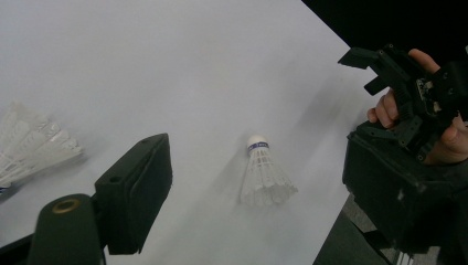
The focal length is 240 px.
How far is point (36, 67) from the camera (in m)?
0.248
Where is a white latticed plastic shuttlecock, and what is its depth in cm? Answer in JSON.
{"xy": [38, 146], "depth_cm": 18.7}
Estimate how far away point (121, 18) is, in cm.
30.3
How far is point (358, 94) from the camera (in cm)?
40.8
